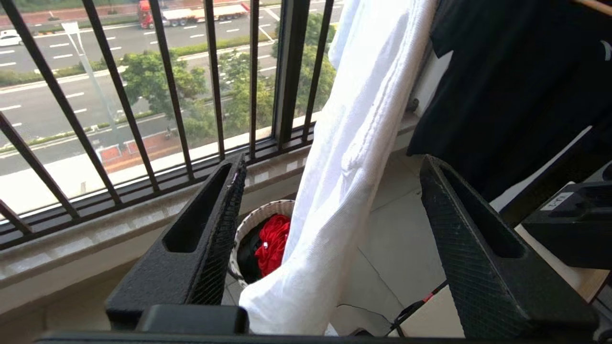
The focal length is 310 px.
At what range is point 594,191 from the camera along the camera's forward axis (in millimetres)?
272

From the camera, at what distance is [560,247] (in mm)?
243

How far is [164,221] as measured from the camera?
1.23m

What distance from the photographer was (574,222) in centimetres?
23.1

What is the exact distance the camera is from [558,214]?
25.5cm

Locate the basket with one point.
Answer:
[258,224]

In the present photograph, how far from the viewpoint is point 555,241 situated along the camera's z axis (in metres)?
0.24
